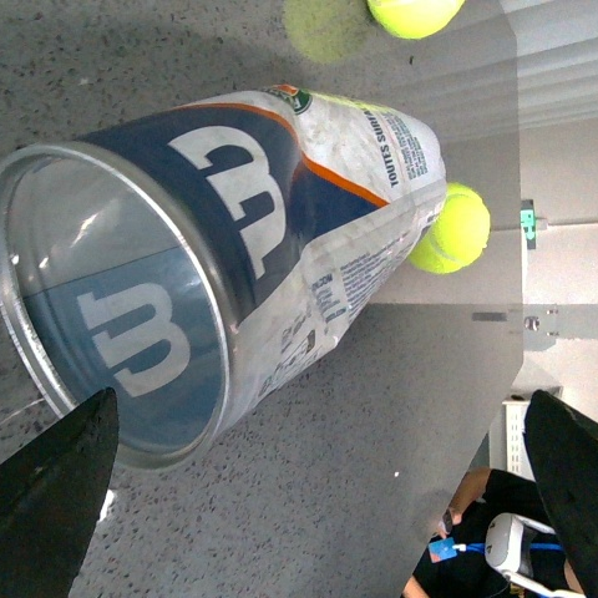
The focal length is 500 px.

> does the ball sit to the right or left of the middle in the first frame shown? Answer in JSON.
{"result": "right"}
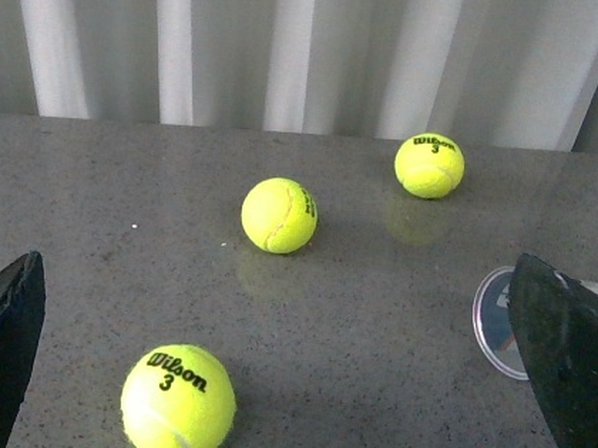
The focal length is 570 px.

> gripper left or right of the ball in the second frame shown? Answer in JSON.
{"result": "right"}
